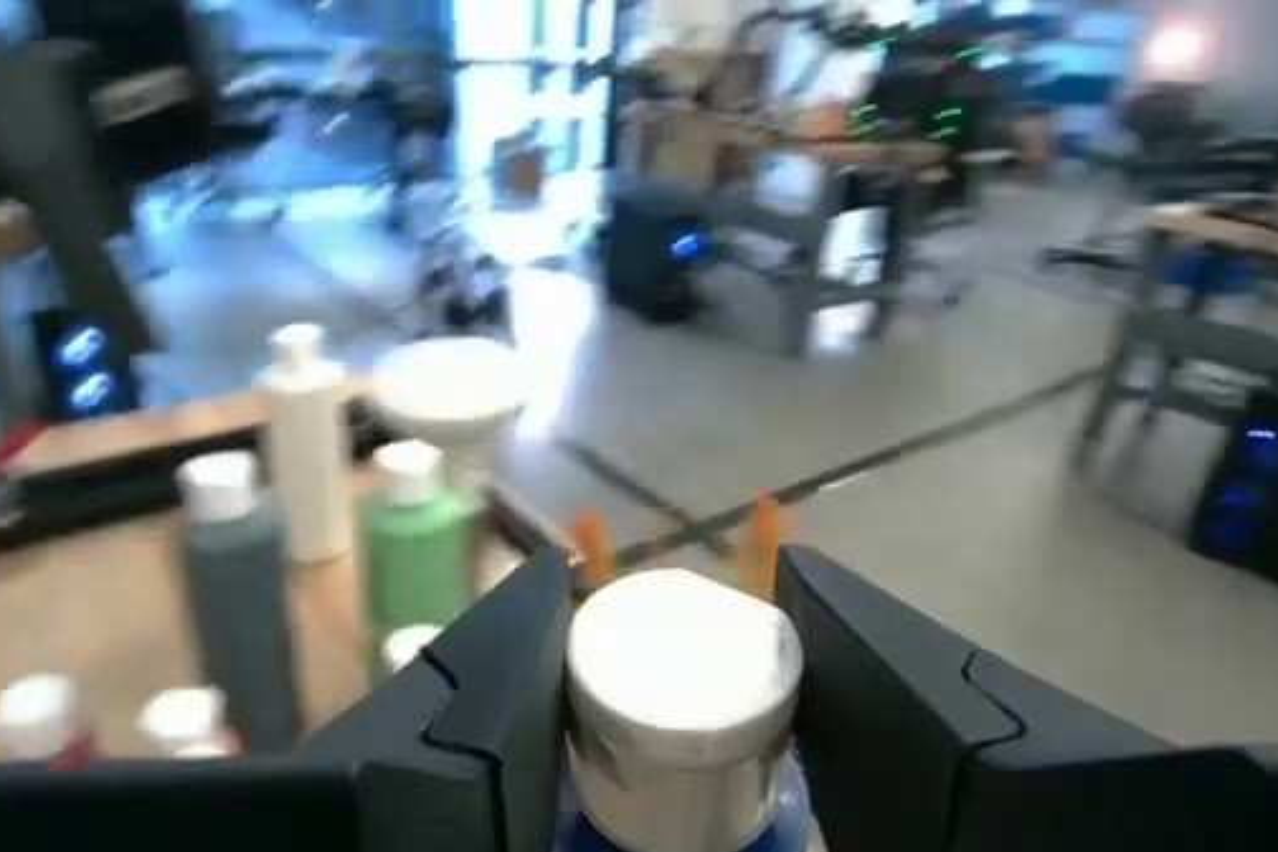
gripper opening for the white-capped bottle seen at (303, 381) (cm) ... 5.1
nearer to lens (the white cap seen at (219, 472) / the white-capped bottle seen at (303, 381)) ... white cap
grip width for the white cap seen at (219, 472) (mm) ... 32
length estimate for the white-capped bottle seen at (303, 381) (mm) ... 165
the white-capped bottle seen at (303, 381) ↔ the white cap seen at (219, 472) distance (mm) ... 160
